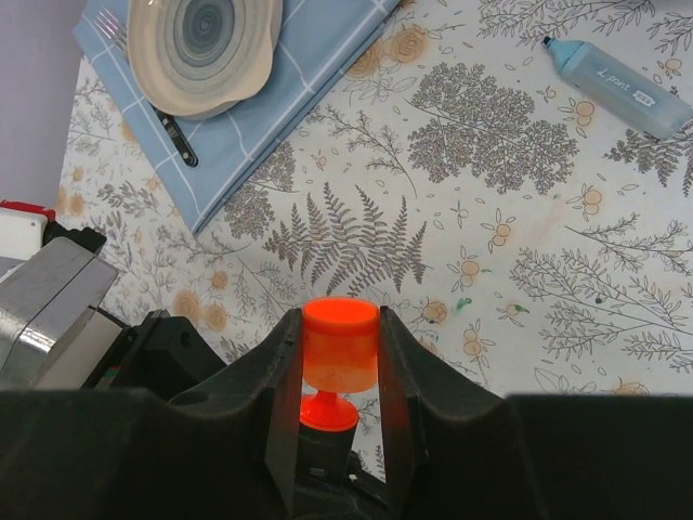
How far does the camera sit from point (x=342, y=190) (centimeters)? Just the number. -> 36.5
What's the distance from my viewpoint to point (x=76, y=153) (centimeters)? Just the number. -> 52.4
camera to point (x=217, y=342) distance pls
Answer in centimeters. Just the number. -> 43.4
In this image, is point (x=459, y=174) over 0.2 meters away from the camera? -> Yes
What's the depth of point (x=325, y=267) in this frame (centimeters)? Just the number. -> 37.6
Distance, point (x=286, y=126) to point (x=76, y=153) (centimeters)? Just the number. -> 32.0
